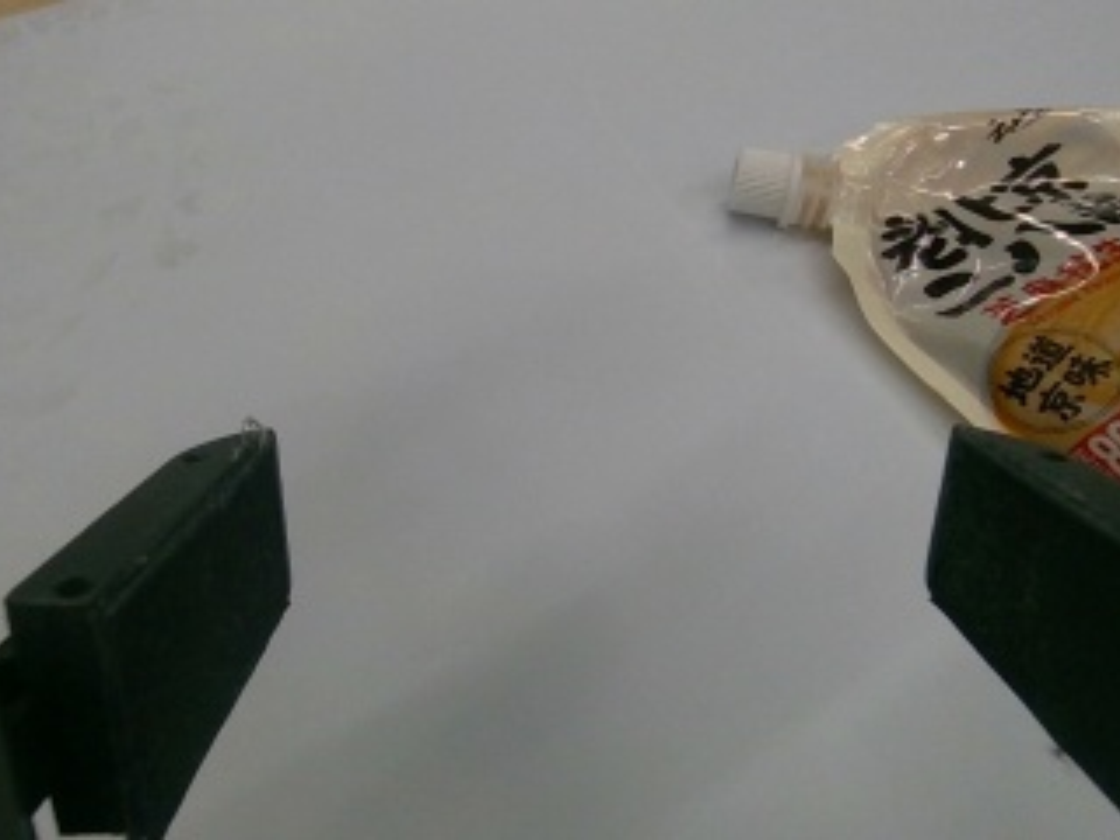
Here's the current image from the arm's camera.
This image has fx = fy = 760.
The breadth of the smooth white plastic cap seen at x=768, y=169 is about 1.7cm.
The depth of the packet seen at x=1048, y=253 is 18.1cm.
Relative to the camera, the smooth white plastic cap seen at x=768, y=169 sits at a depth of 20.2cm.
